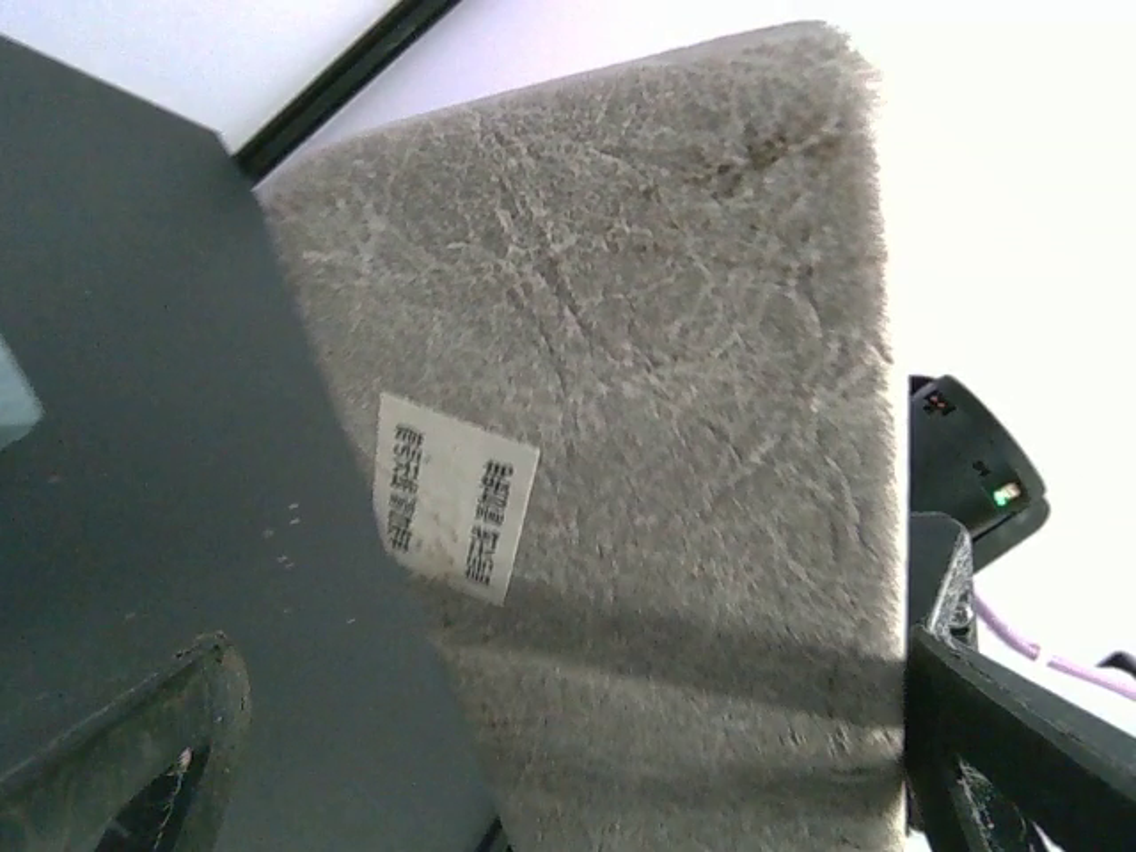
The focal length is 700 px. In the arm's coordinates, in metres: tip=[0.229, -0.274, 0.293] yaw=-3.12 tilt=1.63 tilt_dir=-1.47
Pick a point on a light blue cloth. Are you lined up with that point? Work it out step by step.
Light blue cloth: pixel (22, 409)
Going straight down, the gripper lands at: (566, 676)
Gap right in the image ≈ -0.132 m
Gap up in the image ≈ 0.233 m
Image right, in the arm's axes = (cos(yaw), sin(yaw)) = (cos(-3.12), sin(-3.12)) = (-1.000, -0.022)
Image up, in the arm's axes = (-sin(yaw), cos(yaw)) = (0.022, -1.000)
Move = gap right · image right + gap up · image up = -0.132 · (-1.000, -0.022) + 0.233 · (0.022, -1.000) = (0.137, -0.230) m
Target = tip + move = (0.229, -0.274) + (0.137, -0.230) = (0.366, -0.504) m
Distance to move = √(0.137² + (-0.230)²) = 0.268 m
Lined up (within 0.02 m)? 0.268 ≥ 0.02, so no
